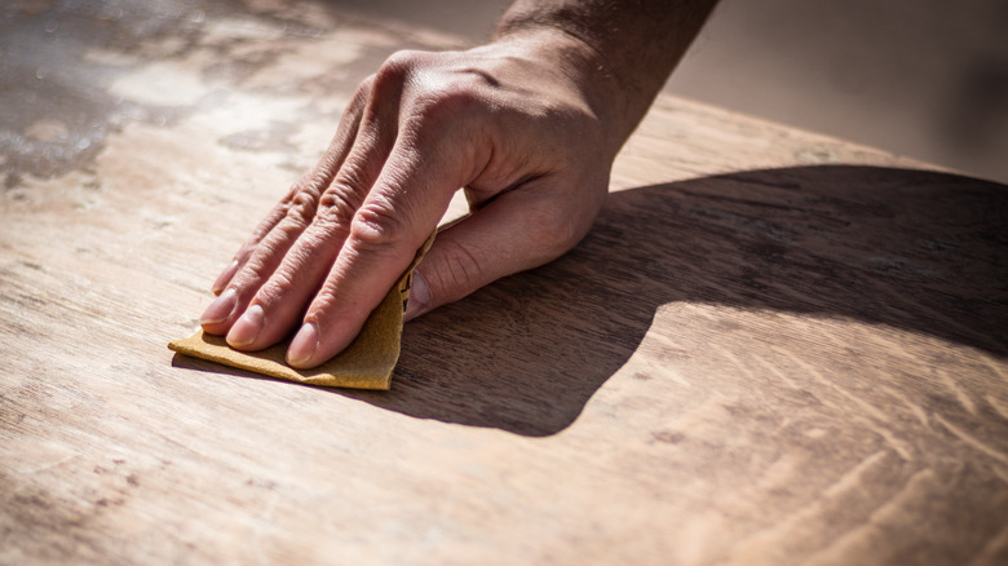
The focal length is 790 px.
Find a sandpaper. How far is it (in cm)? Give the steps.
Location: (339, 368)
Opposite edges: (173, 350), (401, 332)
Size in pixels = √((401 − 173)² + (350 − 332)²) = 229 px
Physical size ≈ 9.0 cm
Depth = focal length × physical size ÷ size in pixels = 790 × 9.0 ÷ 229 = 31.0 cm
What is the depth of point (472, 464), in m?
0.270
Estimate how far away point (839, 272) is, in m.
0.376
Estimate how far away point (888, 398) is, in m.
0.299
